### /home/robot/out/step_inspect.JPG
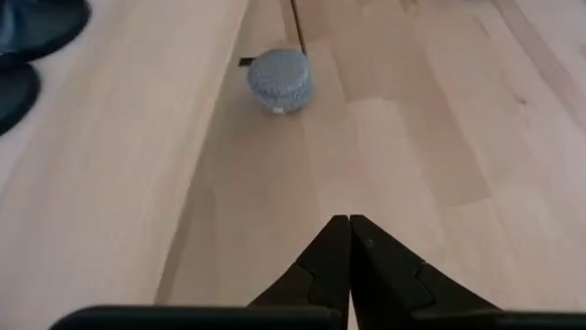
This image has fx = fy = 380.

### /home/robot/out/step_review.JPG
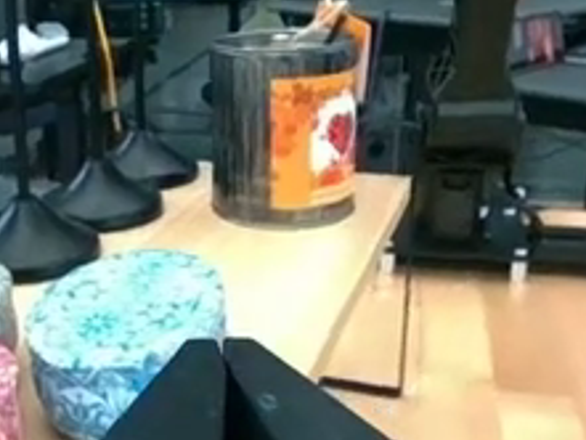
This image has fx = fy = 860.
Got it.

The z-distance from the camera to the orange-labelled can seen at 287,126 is 42.7 cm.
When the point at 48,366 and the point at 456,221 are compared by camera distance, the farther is the point at 456,221.
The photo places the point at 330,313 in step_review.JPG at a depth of 35.4 cm.
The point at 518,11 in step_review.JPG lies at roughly 137.3 cm from the camera.
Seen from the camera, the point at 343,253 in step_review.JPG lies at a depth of 41.8 cm.
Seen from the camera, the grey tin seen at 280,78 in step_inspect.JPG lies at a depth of 36.7 cm.
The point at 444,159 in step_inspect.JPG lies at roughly 32.9 cm from the camera.
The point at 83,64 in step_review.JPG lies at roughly 231.5 cm from the camera.
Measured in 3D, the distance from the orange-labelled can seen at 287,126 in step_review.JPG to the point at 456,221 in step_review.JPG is 39.7 cm.
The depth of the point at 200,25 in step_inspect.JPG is 24.7 cm.
